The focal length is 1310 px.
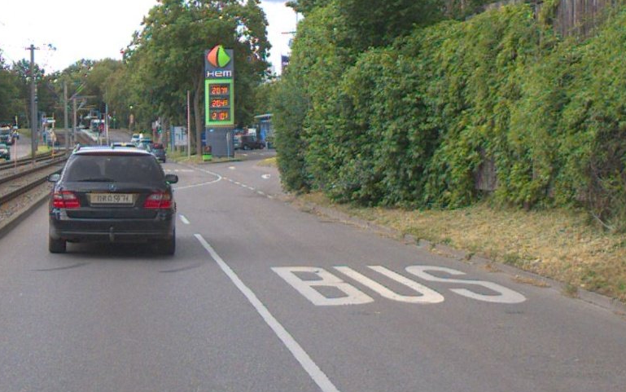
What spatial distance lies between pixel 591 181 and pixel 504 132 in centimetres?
543

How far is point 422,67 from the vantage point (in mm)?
26257

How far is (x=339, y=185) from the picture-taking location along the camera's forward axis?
29.8 m

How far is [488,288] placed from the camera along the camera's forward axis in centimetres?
1445

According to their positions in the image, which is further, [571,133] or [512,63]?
[512,63]

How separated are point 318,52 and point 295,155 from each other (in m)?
4.33

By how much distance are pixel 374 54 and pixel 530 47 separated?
22.0 ft

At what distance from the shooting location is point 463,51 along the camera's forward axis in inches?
937

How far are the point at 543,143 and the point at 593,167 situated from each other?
3.40 ft

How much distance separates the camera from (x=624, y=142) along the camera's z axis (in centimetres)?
1558

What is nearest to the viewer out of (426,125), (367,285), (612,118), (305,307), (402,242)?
(305,307)

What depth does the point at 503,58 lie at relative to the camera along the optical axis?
21561 millimetres

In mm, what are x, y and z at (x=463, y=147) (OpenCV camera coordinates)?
(2653, -820, 23933)

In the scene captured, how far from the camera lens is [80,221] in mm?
17005

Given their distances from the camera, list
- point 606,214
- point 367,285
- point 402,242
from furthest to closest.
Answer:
point 402,242 > point 606,214 > point 367,285

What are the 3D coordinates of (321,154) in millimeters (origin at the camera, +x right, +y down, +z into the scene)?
(199, -924, 30627)

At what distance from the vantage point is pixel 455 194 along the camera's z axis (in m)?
24.8

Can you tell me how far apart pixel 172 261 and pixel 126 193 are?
1.26 meters

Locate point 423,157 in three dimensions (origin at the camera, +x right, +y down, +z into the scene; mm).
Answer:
(2114, -706, 25847)

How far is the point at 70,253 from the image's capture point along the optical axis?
18274mm

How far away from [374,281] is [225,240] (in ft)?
22.9

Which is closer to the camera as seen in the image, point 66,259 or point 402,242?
point 66,259
